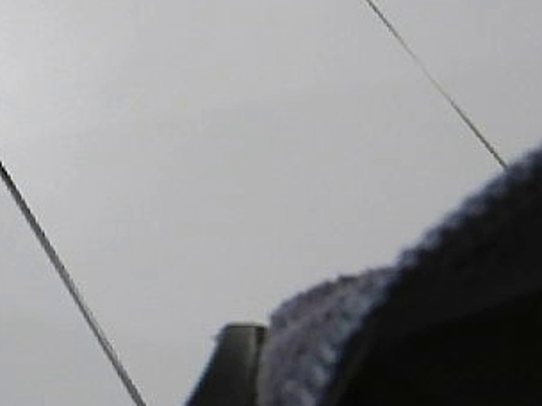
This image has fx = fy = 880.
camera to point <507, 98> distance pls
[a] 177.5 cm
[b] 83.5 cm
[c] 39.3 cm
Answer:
b
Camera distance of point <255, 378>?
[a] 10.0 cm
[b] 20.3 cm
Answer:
a
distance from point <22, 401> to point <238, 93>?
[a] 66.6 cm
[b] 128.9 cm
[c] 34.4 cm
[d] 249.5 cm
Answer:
c
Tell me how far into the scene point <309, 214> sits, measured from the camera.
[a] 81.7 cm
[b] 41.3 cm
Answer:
a
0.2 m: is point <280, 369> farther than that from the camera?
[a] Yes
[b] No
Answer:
b
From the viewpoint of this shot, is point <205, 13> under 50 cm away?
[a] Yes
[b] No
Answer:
b
